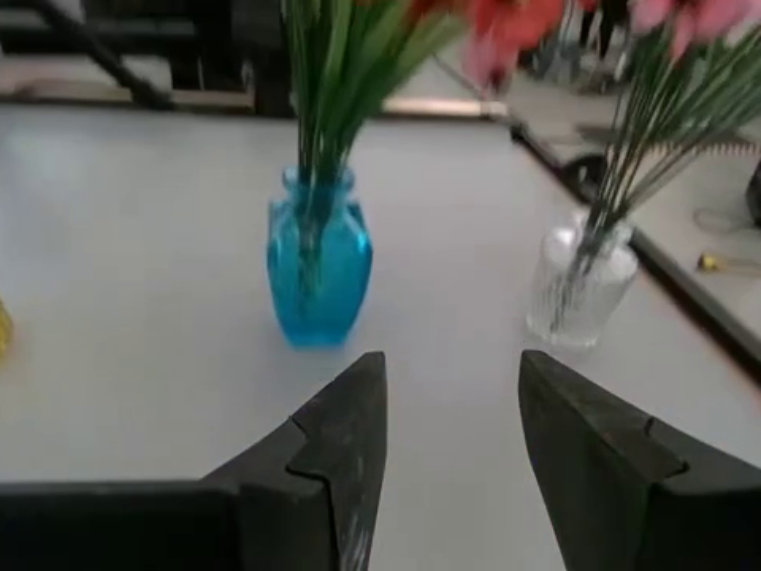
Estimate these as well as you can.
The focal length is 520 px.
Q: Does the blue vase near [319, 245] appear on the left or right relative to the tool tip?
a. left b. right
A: a
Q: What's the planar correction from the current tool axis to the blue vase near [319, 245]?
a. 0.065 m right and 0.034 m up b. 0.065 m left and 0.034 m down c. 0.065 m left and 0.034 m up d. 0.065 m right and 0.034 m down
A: b
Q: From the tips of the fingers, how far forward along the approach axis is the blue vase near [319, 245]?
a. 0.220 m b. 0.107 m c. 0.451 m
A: a
